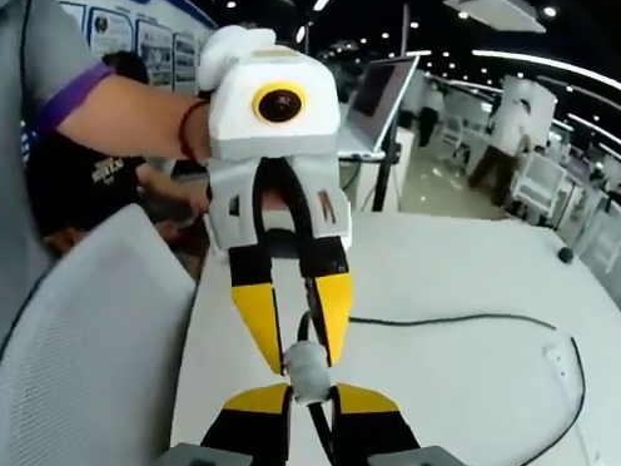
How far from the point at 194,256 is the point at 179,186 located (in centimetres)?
32.6

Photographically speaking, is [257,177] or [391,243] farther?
[391,243]

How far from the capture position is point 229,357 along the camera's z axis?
0.29 meters

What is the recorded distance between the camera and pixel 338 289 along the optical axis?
0.14 meters

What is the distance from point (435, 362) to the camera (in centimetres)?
30.1

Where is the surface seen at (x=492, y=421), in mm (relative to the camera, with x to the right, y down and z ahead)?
(241, 233, 217)

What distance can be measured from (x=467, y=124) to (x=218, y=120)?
5371 mm

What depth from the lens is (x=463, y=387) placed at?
26.5 centimetres

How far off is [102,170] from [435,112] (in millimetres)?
5041

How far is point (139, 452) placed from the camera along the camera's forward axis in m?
0.16

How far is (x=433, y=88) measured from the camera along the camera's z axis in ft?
13.74

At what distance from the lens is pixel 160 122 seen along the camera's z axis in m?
0.22

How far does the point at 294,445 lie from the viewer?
0.676 ft

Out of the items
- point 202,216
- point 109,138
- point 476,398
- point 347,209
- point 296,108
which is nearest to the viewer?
point 296,108

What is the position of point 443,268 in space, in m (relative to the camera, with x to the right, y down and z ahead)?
(0.265, 0.066, 0.479)

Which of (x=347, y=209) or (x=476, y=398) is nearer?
(x=347, y=209)

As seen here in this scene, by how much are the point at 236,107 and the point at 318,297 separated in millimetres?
109

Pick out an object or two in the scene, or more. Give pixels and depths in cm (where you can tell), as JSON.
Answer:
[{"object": "black cable", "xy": [323, 429]}, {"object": "gland", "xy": [309, 372], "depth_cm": 10.4}]
